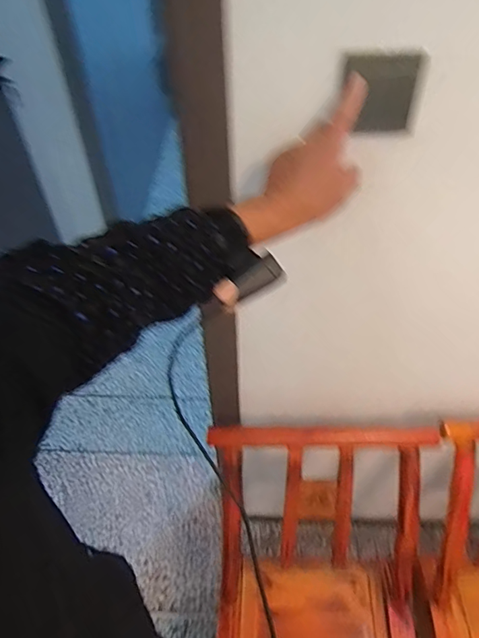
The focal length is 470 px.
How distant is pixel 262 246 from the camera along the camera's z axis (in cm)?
50.5

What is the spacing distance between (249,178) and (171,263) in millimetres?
293

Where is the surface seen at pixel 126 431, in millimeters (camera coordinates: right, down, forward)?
(-617, 615, 2576)

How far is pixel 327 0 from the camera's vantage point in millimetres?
679

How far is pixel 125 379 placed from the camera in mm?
2829

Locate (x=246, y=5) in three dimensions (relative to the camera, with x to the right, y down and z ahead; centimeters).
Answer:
(0.9, -38.1, 56.8)

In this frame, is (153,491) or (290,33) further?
(153,491)

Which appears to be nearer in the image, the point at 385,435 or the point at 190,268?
the point at 190,268

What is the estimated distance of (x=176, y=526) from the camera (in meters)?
2.098

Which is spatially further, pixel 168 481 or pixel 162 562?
pixel 168 481

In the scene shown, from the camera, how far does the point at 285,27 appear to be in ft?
2.133

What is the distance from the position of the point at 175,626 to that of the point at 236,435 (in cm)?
124.8

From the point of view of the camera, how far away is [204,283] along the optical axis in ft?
1.515

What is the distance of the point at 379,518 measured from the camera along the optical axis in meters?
1.826

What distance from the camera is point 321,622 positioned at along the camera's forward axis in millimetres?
1227

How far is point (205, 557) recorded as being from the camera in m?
1.951

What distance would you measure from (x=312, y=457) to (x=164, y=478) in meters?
1.057

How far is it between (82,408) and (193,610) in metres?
1.332

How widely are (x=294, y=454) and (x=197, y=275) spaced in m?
0.692

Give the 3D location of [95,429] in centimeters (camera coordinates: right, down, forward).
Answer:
(-81.7, 62.8, 266.5)

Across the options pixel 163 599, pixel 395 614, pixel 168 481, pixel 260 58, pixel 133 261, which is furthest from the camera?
pixel 168 481

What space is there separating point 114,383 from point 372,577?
76.19 inches

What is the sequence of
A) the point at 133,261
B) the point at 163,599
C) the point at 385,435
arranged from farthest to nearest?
the point at 163,599 > the point at 385,435 > the point at 133,261
